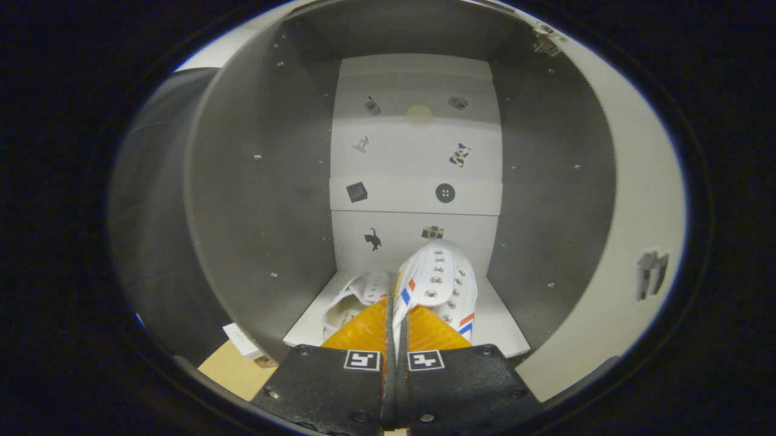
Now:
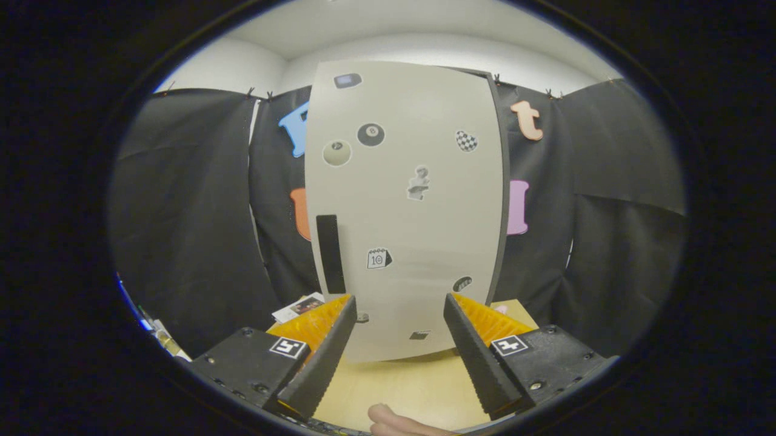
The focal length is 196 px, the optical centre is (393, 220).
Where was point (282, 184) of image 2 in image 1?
hidden
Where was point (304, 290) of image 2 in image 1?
hidden
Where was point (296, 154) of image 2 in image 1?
hidden
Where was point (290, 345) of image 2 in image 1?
on the gripper
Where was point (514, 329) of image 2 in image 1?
on the gripper
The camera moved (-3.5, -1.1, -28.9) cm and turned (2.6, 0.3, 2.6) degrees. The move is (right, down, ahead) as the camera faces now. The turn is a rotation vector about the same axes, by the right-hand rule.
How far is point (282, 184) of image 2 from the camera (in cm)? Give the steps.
In image 1: hidden, so can't triangulate
Estimated depth ≈ 86.6 cm
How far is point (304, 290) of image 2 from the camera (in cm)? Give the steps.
In image 1: hidden, so can't triangulate
Estimated depth ≈ 94.0 cm
